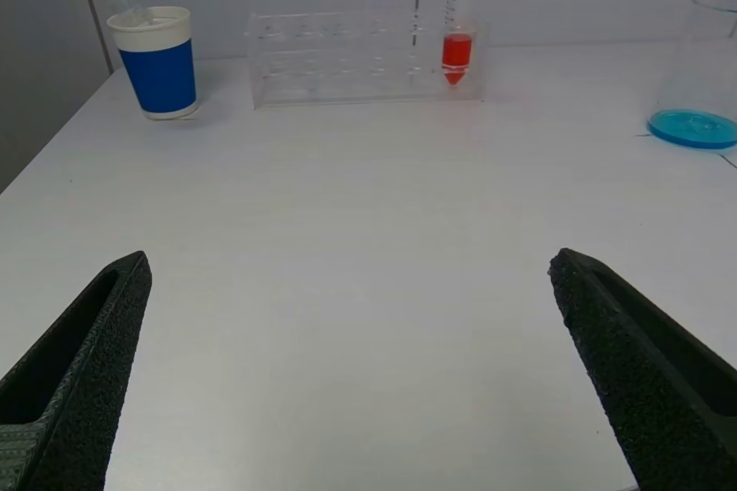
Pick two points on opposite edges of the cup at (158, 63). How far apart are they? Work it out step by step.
Actual size ~ 6.5 cm
Endpoints: (125, 66), (193, 60)
Size in pixels = sqrt((193 - 125)**2 + (66 - 60)**2) = 68 px
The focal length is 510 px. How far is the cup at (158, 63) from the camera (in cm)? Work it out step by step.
Distance from the camera = focal length * actual size / size in pixels = 510 * 6.5 / 68 = 48.8 cm
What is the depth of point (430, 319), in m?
0.291
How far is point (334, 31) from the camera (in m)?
0.647
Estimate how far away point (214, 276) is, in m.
0.331
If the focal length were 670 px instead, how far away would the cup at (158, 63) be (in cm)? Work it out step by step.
Distance from the camera = focal length * actual size / size in pixels = 670 * 6.5 / 68 = 64.0 cm
